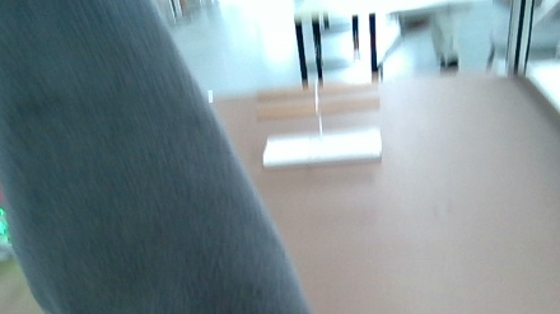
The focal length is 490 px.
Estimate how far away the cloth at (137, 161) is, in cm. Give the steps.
Physical span ≈ 7.8 cm
Edge pixels: (10, 221), (219, 124)
Span in the image = √((219 − 10)² + (221 − 124)²) = 230 px
Depth = focal length × physical span / span in the image = 490 × 7.8 / 230 = 16.6 cm
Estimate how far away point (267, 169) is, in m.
0.958
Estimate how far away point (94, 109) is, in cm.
15.4
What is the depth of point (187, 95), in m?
0.164
